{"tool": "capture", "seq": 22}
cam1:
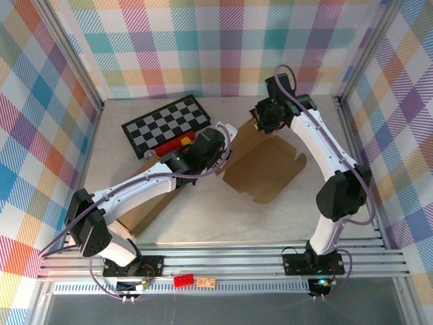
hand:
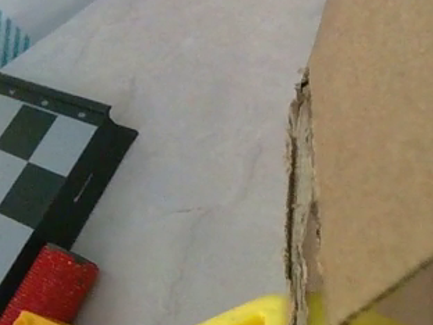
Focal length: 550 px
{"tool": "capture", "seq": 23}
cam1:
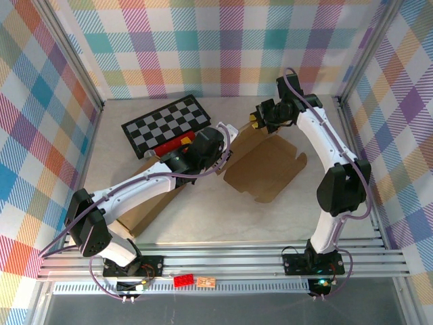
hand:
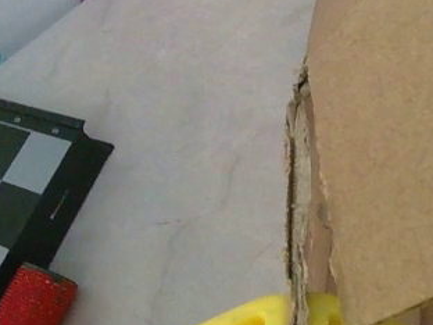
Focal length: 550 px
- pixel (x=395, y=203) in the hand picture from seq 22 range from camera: 6 cm
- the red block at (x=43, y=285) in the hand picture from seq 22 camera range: 36 cm
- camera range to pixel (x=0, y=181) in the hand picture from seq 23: 41 cm
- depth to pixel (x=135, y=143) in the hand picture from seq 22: 44 cm
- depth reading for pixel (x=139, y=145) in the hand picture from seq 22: 43 cm
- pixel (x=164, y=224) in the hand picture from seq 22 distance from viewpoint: 39 cm
